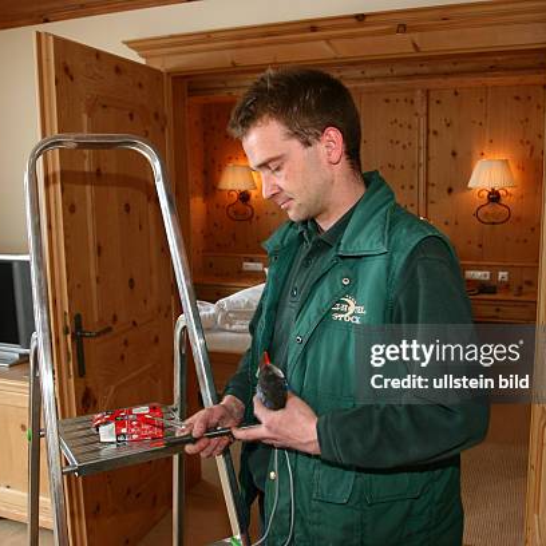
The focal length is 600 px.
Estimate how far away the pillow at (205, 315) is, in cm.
425.8
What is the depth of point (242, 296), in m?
4.379
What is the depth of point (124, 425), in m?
1.221
